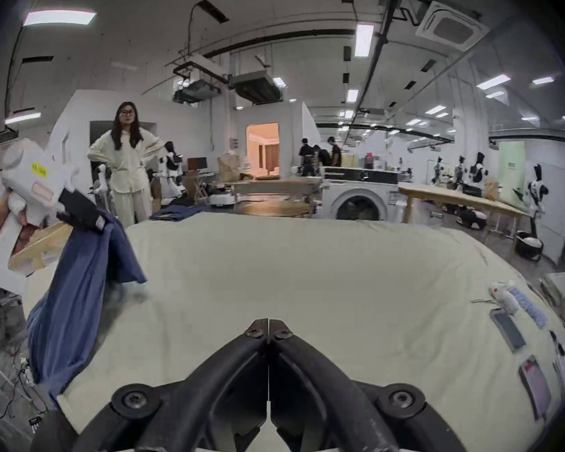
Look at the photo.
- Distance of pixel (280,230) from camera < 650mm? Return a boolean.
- False
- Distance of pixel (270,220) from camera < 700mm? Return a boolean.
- False
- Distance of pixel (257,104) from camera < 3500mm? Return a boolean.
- False
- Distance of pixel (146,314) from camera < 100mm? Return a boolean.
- False
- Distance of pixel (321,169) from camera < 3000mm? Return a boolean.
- True
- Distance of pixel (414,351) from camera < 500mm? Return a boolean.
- True
